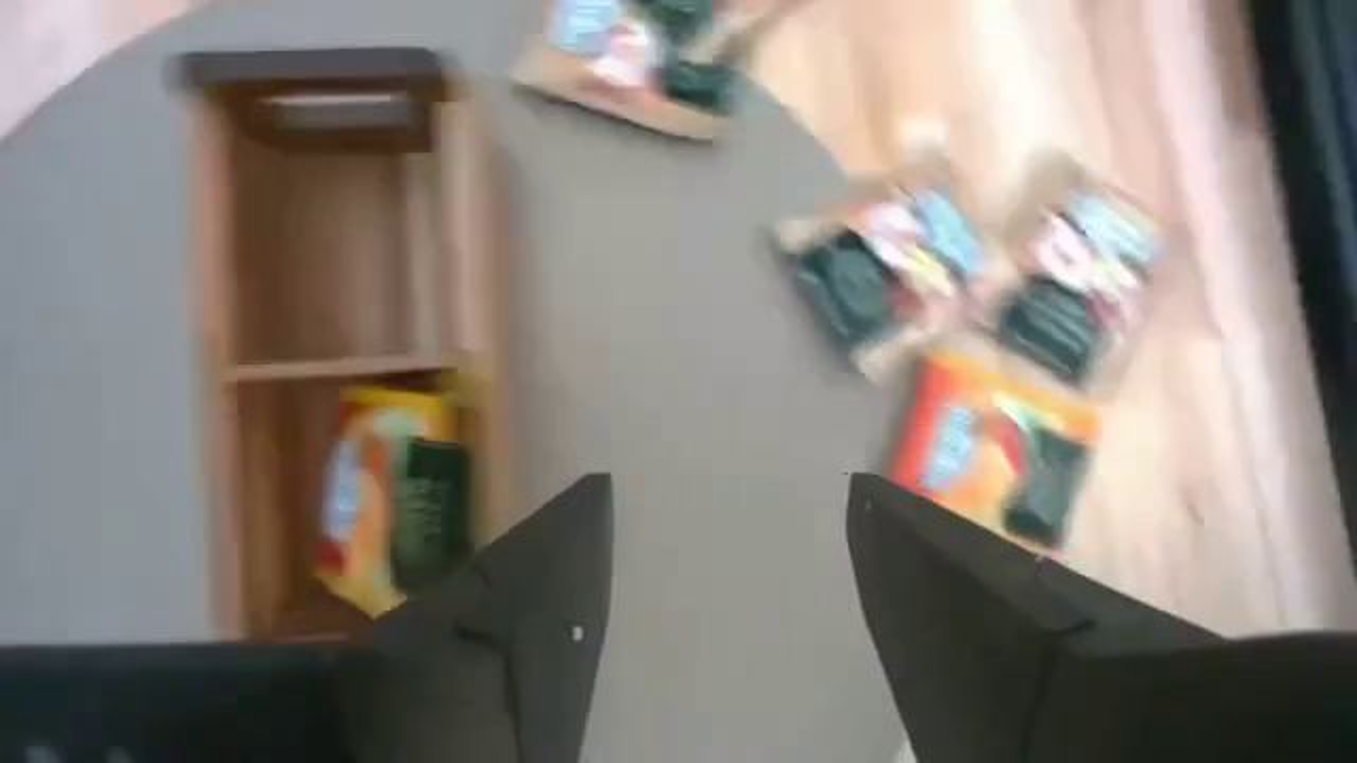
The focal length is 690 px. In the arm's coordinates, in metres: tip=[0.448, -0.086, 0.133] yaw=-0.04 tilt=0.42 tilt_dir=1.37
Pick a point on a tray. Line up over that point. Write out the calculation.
Tray: at (223, 255)
Going straight down, the gripper lands at: (672, 459)
Error right in the picture ≈ -0.131 m
Error up in the picture ≈ 0.059 m
Picture right, in the arm's axes = (cos(yaw), sin(yaw)) = (cos(-0.04), sin(-0.04)) = (0.999, -0.040)
Picture up, in the arm's axes = (-sin(yaw), cos(yaw)) = (0.040, 0.999)
Move = error right × picture right + error up × picture up = -0.131 × (0.999, -0.040) + 0.059 × (0.040, 0.999) = (-0.129, 0.064) m
Goal = tip + move = (0.448, -0.086) + (-0.129, 0.064) = (0.319, -0.022) m
Length of the move = √((-0.129)² + 0.064²) = 0.144 m
Already lined up (within 0.02 m)? 0.144 ≥ 0.02, so no
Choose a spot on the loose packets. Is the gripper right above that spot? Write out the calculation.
Loose packets: at (993, 441)
Going straight down, the gripper lands at: (672, 459)
Error right in the picture ≈ 0.120 m
Error up in the picture ≈ 0.007 m
Picture right, in the arm's axes = (cos(yaw), sin(yaw)) = (cos(-0.04), sin(-0.04)) = (0.999, -0.040)
Picture up, in the arm's axes = (-sin(yaw), cos(yaw)) = (0.040, 0.999)
Move = error right × picture right + error up × picture up = 0.120 × (0.999, -0.040) + 0.007 × (0.040, 0.999) = (0.120, 0.002) m
Goal = tip + move = (0.448, -0.086) + (0.120, 0.002) = (0.568, -0.084) m
Length of the move = √(0.120² + 0.002²) = 0.120 m
Lined up (within 0.02 m)? 0.120 ≥ 0.02, so no
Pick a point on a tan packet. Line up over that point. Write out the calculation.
Tan packet: at (632, 51)
Going straight down, the gripper lands at: (672, 459)
Error right in the picture ≈ -0.017 m
Error up in the picture ≈ 0.144 m
Picture right, in the arm's axes = (cos(yaw), sin(yaw)) = (cos(-0.04), sin(-0.04)) = (0.999, -0.040)
Picture up, in the arm's axes = (-sin(yaw), cos(yaw)) = (0.040, 0.999)
Move = error right × picture right + error up × picture up = -0.017 × (0.999, -0.040) + 0.144 × (0.040, 0.999) = (-0.011, 0.145) m
Goal = tip + move = (0.448, -0.086) + (-0.011, 0.145) = (0.437, 0.059) m
Length of the move = √((-0.011)² + 0.145²) = 0.145 m
Already lined up (within 0.02 m)? 0.145 ≥ 0.02, so no
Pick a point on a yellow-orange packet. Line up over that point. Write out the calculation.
Yellow-orange packet: at (389, 505)
Going straight down, the gripper lands at: (672, 459)
Error right in the picture ≈ -0.085 m
Error up in the picture ≈ -0.011 m
Picture right, in the arm's axes = (cos(yaw), sin(yaw)) = (cos(-0.04), sin(-0.04)) = (0.999, -0.040)
Picture up, in the arm's axes = (-sin(yaw), cos(yaw)) = (0.040, 0.999)
Move = error right × picture right + error up × picture up = -0.085 × (0.999, -0.040) + (-0.011) × (0.040, 0.999) = (-0.085, -0.008) m
Goal = tip + move = (0.448, -0.086) + (-0.085, -0.008) = (0.363, -0.094) m
Length of the move = √((-0.085)² + (-0.008)²) = 0.085 m
Already lined up (within 0.02 m)? 0.085 ≥ 0.02, so no
